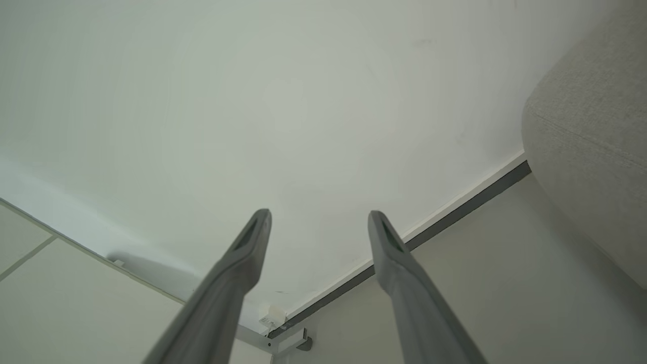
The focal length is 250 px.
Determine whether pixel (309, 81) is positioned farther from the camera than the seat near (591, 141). yes
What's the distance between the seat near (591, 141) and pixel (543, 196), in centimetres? Close to 42.3 centimetres.
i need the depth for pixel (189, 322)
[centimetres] 6.1 centimetres from the camera.
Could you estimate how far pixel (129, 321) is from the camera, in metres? Around 0.720 metres.
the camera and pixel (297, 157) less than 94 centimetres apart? yes
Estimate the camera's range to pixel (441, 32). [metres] Close to 0.479 metres.
